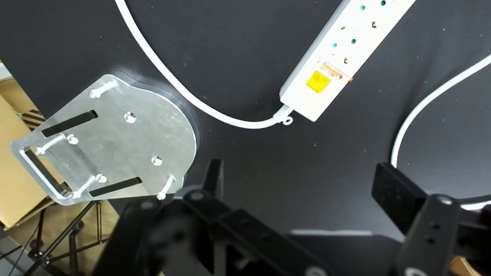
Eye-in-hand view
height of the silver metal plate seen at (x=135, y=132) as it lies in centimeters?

roughly 3.9 cm

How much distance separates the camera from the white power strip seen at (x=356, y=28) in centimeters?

roughly 28.4 cm

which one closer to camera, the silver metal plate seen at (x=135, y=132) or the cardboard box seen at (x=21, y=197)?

the silver metal plate

